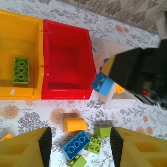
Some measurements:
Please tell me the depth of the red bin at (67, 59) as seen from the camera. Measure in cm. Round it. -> 39 cm
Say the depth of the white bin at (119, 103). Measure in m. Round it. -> 0.37 m
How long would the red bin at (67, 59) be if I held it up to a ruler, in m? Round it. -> 0.18 m
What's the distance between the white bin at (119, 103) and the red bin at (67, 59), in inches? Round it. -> 7 in
